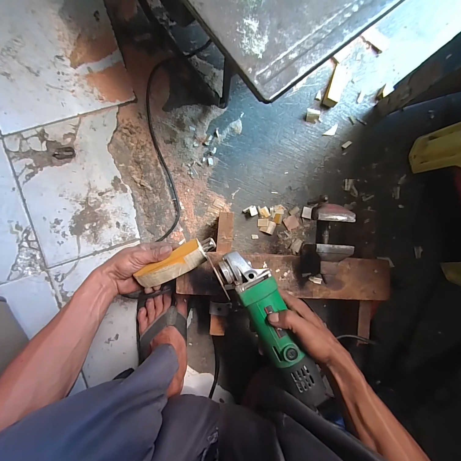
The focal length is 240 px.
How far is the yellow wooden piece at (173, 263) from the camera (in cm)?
41.8
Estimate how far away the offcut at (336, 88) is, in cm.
56.2
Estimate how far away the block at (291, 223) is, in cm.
56.8
